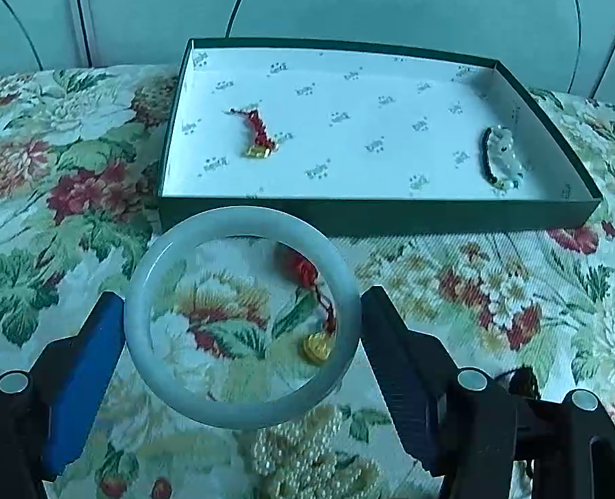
Guess how far pixel x=9, y=168 is from the lens.
[1] 264 millimetres
[2] 146 millimetres
1
distance camera pixel x=354, y=339
[1] 119 millimetres
[2] 80 millimetres
[3] 54 millimetres
1
Order pixel x=159, y=393 and pixel x=404, y=125 by distance to the camera: which is closest?
[1] pixel x=159, y=393
[2] pixel x=404, y=125
1
